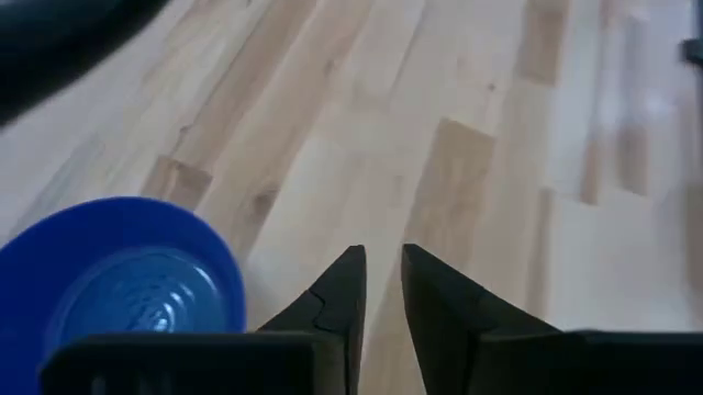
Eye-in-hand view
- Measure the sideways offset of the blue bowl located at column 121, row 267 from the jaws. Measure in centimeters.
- Just about 14.6 centimeters to the left.
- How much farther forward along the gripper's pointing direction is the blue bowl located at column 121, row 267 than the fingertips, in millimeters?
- That'd be 83 millimeters.
